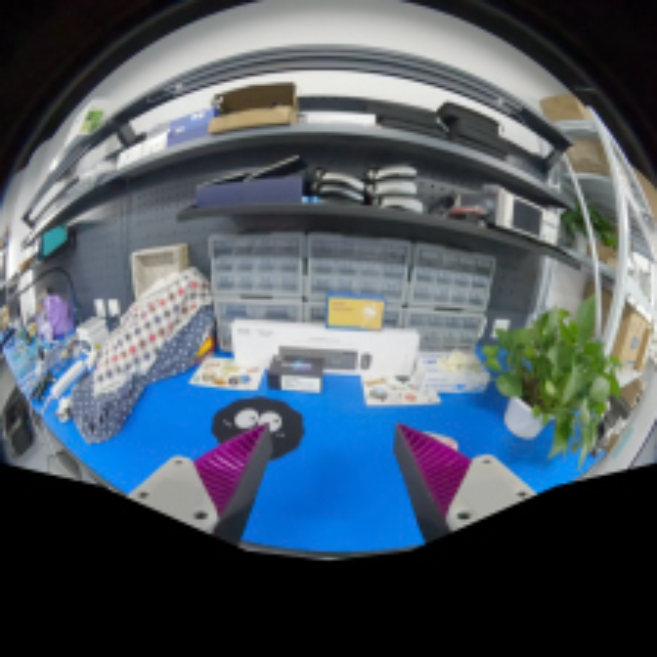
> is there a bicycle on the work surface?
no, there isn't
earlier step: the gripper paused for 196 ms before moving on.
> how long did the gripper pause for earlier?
it paused for 196 ms.
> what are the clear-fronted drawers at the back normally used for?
they're normally used for storing and sorting small parts.
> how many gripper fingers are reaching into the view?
there are two gripper fingers.
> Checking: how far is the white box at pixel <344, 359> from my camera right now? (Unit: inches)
28.7 in
